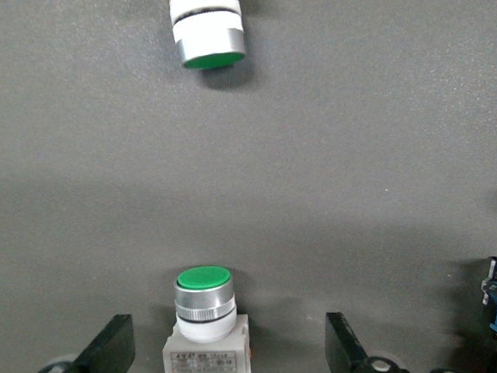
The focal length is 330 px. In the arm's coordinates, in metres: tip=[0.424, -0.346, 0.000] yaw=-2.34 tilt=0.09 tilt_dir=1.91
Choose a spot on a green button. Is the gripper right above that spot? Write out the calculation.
Green button: at (202, 277)
Spot straight below the gripper: (230, 335)
Gap right in the image ≈ -0.011 m
Gap up in the image ≈ 0.033 m
Image right, in the arm's axes = (cos(yaw), sin(yaw)) = (cos(-2.34), sin(-2.34)) = (-0.696, -0.718)
Image up, in the arm's axes = (-sin(yaw), cos(yaw)) = (0.718, -0.696)
Move = gap right × image right + gap up × image up = -0.011 × (-0.696, -0.718) + 0.033 × (0.718, -0.696) = (0.031, -0.015) m
New position = tip + move = (0.424, -0.346) + (0.031, -0.015) = (0.455, -0.361) m
Distance to move = √(0.031² + (-0.015)²) = 0.034 m
Lined up (within 0.02 m)? 0.034 ≥ 0.02, so no
